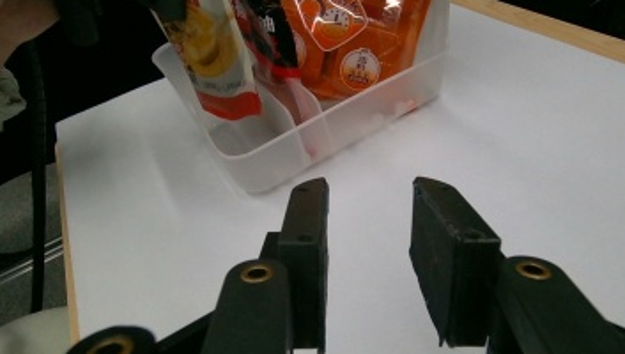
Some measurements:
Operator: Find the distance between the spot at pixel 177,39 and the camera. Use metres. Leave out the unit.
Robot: 0.272
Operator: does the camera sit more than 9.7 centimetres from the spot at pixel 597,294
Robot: Yep
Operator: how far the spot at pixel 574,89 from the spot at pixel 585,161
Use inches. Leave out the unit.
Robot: 3.8
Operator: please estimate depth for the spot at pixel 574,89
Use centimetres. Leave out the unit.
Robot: 33.5
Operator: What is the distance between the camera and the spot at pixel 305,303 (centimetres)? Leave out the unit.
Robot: 7.5
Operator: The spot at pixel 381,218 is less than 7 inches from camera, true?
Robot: Nope
